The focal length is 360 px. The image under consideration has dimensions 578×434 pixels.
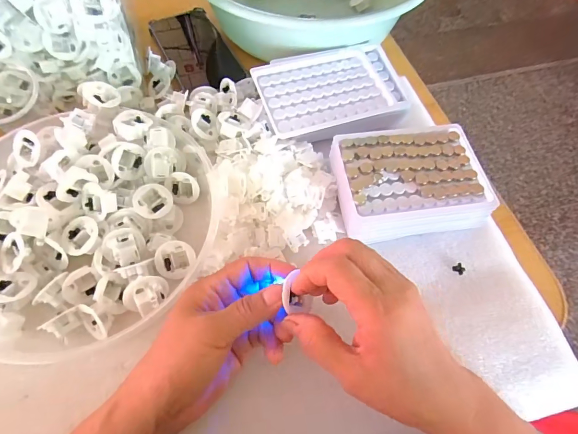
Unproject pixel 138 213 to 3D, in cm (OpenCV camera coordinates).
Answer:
(-13.1, -0.3, 31.9)

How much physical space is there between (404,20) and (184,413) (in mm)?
1939

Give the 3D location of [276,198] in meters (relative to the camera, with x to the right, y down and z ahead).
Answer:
(-0.012, -0.017, 0.340)

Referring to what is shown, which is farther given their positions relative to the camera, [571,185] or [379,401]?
[571,185]

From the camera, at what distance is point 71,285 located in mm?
294

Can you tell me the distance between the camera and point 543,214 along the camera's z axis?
4.015 feet

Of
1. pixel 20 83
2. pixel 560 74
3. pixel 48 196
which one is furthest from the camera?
pixel 560 74

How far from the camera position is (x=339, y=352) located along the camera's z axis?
0.220m

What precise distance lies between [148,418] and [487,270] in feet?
0.967

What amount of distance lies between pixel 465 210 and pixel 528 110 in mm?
1482

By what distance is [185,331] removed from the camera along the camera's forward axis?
23.4cm

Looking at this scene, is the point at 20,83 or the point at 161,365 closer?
the point at 161,365

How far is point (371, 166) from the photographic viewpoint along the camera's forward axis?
1.091 feet

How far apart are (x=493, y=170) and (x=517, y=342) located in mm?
1163

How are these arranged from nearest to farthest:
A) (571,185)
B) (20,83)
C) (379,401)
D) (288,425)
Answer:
(379,401)
(288,425)
(20,83)
(571,185)

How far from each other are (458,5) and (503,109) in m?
0.753

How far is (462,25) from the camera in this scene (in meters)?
1.655

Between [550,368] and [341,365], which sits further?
[550,368]

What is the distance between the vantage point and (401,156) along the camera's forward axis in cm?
34.0

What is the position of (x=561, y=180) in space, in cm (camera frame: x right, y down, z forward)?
(97.0, -12.9, 129.8)

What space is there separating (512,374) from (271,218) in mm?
236

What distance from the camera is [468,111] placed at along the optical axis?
144.2cm

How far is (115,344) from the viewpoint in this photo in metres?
0.285
